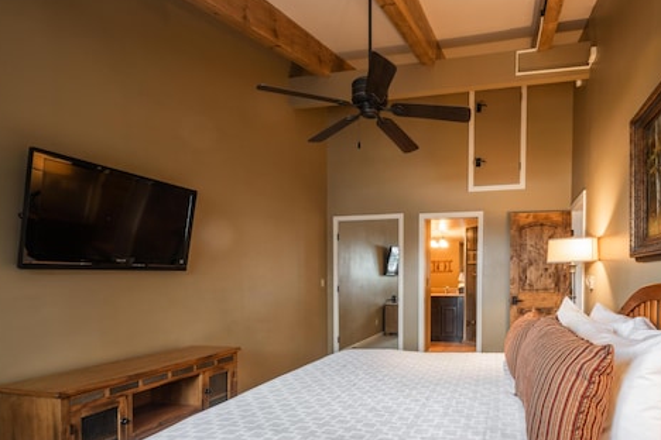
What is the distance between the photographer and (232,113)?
4.25m

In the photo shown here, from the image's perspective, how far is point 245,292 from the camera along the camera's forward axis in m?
4.28

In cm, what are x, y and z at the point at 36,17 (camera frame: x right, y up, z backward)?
(-167, 114, -268)

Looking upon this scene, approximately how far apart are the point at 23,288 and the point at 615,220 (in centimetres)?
365

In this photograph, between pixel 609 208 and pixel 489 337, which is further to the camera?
pixel 489 337

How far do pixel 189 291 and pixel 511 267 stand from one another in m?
3.64

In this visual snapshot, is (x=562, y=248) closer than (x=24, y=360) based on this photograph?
No

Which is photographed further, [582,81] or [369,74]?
[582,81]

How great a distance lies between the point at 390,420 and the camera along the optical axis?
170cm

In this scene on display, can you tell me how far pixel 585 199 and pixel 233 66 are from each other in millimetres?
3545

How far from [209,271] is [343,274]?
2406 millimetres

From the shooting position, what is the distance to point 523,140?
16.8 feet

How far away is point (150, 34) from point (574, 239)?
3.59 m

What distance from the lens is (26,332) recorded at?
2.49 metres

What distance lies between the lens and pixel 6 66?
8.29ft

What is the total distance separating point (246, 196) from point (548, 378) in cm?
351

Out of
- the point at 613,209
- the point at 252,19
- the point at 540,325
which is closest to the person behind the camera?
the point at 540,325

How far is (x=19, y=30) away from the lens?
2.60 m

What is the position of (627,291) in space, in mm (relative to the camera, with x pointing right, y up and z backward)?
(1810, -434, -2466)

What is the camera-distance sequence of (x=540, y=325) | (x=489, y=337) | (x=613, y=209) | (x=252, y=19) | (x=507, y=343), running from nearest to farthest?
(x=540, y=325) < (x=507, y=343) < (x=613, y=209) < (x=252, y=19) < (x=489, y=337)

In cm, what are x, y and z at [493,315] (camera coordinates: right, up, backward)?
(202, -118, -510)

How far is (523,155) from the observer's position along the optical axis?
511 cm

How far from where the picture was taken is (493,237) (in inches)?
204
